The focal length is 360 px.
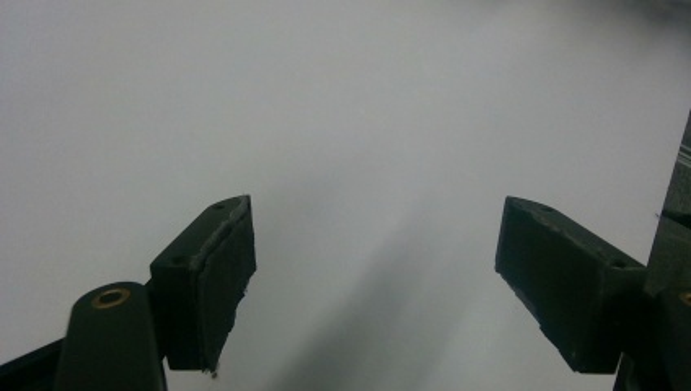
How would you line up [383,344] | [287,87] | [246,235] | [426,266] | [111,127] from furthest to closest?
[287,87], [111,127], [426,266], [383,344], [246,235]

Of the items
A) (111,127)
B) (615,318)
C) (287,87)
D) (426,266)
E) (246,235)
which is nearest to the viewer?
(615,318)

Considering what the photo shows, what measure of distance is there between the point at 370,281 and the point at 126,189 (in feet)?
0.427

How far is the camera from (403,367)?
0.481 feet

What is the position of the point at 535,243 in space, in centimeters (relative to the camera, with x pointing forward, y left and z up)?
(8.5, -4.6, -1.2)

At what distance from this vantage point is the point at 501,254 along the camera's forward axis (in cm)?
10.1

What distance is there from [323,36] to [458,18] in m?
0.117

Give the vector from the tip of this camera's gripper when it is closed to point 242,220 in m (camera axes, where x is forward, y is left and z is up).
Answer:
(-0.023, 0.036, 0.001)

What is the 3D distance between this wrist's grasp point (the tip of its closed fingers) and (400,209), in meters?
0.076

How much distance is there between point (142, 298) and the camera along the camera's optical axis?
0.065 m

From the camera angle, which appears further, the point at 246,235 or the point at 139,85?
the point at 139,85

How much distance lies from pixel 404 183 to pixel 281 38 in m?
0.146

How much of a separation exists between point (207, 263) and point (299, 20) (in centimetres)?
24.8

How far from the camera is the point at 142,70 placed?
223 millimetres

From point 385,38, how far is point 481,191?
0.143 meters

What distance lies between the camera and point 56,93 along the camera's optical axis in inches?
8.12

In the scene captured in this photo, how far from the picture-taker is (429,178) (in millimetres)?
200

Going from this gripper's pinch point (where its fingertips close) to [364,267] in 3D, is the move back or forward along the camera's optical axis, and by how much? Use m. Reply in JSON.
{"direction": "forward", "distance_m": 0.055}

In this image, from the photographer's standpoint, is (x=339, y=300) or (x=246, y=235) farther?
(x=339, y=300)

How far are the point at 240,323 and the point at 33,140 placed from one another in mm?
152

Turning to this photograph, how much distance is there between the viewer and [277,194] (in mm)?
185

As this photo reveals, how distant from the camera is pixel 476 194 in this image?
7.75 inches

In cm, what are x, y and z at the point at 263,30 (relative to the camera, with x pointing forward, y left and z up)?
(25.9, 6.1, 12.2)

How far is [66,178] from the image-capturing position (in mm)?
177

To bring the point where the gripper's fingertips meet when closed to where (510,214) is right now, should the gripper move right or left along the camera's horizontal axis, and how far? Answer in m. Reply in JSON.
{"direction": "right", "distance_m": 0.035}

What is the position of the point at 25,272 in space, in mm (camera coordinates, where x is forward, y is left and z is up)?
(152, 138, -33)

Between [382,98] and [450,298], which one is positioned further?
[382,98]
